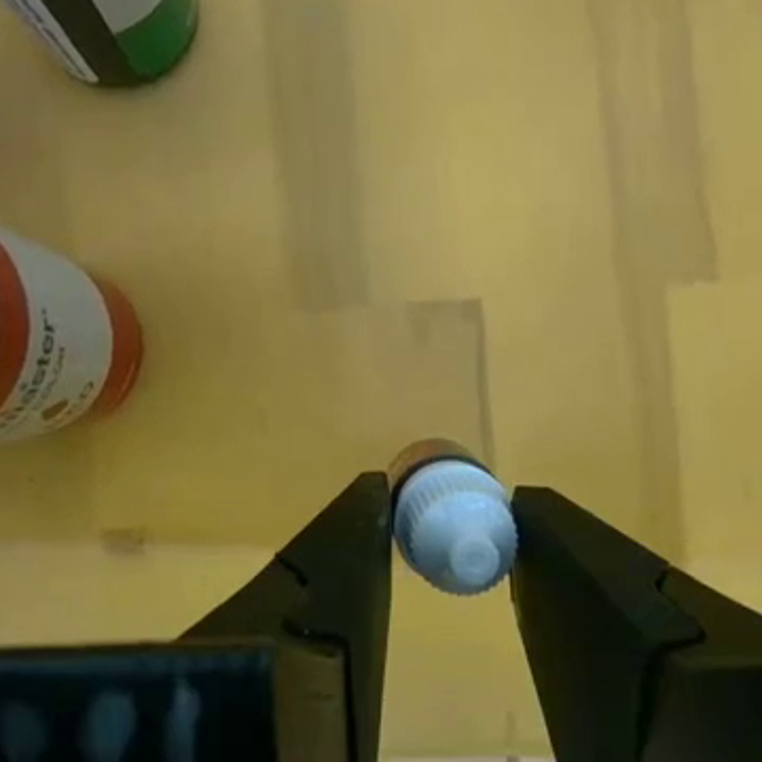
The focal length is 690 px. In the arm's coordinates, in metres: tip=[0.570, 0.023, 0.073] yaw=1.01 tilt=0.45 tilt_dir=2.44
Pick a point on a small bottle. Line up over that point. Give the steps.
Small bottle: at (454, 515)
Where the gripper would land: (459, 507)
Offset right in the picture ~ -0.004 m
Offset up in the picture ~ 0.001 m
Picture right, in the arm's axes = (cos(yaw), sin(yaw)) = (cos(1.01), sin(1.01)) = (0.532, 0.847)
Picture up, in the arm's axes = (-sin(yaw), cos(yaw)) = (-0.847, 0.532)
Move = offset right * picture right + offset up * picture up = -0.004 * (0.532, 0.847) + 0.001 * (-0.847, 0.532) = (-0.003, -0.003) m
New position = tip + move = (0.570, 0.023) + (-0.003, -0.003) = (0.567, 0.020) m
Distance to move = sqrt((-0.003)**2 + (-0.003)**2) = 0.004 m
Lined up before moving (within 0.02 m)? 0.004 < 0.02, so yes
